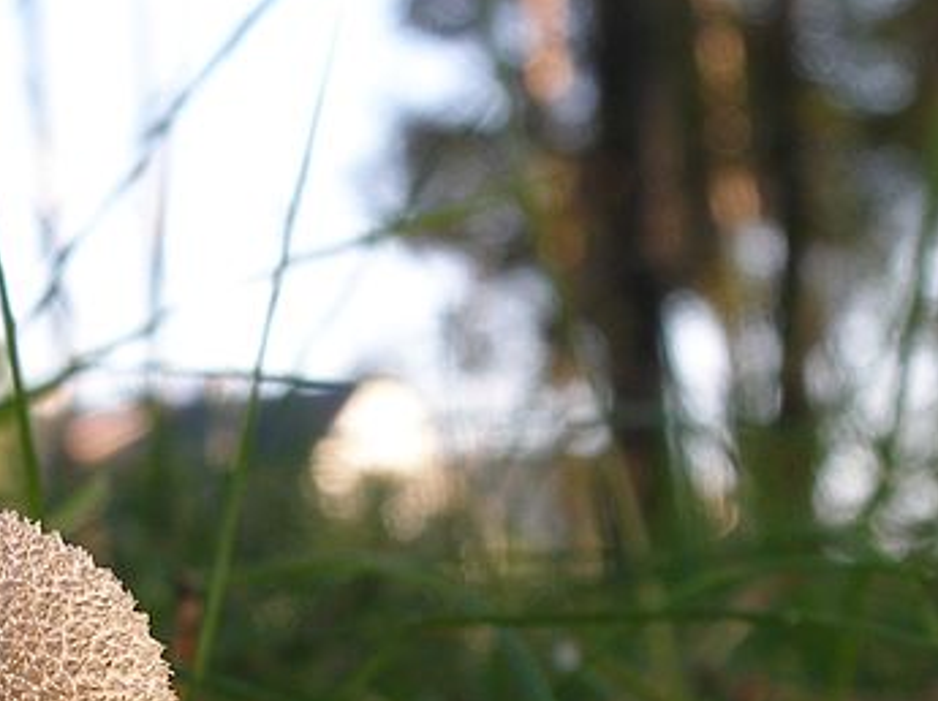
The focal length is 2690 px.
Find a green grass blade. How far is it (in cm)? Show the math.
Location: (248, 408)
Opposite edges: (194, 680), (330, 50)
Size in the image = sqrt((330 - 194)^2 + (680 - 50)^2) = 645 px
Real size: about 5.5 cm
Depth = focal length * real size / size in the image = 2690 * 5.5 / 645 = 22.9 cm
